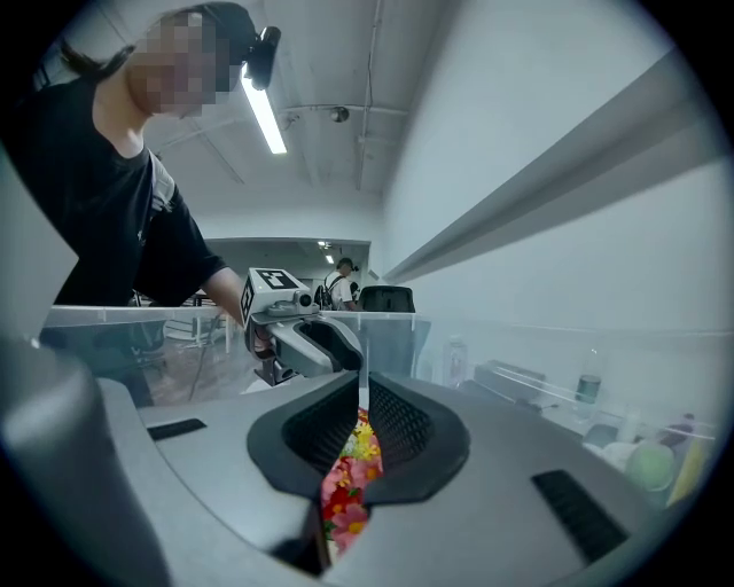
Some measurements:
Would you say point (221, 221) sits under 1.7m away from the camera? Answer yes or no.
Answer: no
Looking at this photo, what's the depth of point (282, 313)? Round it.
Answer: 0.2m
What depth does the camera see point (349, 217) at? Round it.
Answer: 2.9m
